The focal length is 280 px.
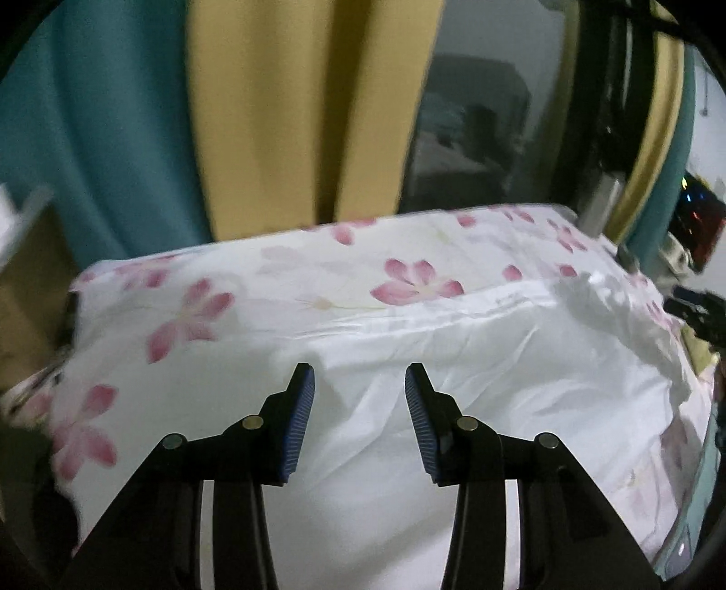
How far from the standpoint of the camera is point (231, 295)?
257 mm

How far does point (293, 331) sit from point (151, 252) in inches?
8.99

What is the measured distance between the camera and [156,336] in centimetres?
20.8

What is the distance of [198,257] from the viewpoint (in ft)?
0.95

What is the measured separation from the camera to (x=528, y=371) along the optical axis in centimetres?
21.3

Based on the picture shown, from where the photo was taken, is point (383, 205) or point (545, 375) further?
point (383, 205)

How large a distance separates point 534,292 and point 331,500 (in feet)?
1.00

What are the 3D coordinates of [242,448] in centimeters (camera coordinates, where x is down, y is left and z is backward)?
(4.2, 3.3, -6.4)

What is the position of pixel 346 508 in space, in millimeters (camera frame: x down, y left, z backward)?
(128, 8, -133)

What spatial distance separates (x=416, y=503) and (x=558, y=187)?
1090 millimetres

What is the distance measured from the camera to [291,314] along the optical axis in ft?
0.81

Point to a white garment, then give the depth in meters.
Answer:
(476,362), 0.220 meters

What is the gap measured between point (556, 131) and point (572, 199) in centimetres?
26.5

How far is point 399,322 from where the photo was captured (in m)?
0.25

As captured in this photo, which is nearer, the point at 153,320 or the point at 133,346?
the point at 133,346

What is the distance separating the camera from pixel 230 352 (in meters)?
0.21

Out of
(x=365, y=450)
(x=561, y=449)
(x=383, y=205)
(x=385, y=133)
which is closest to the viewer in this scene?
(x=561, y=449)

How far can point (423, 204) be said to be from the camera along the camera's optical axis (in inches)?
22.00

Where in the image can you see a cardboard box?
(23, 263)
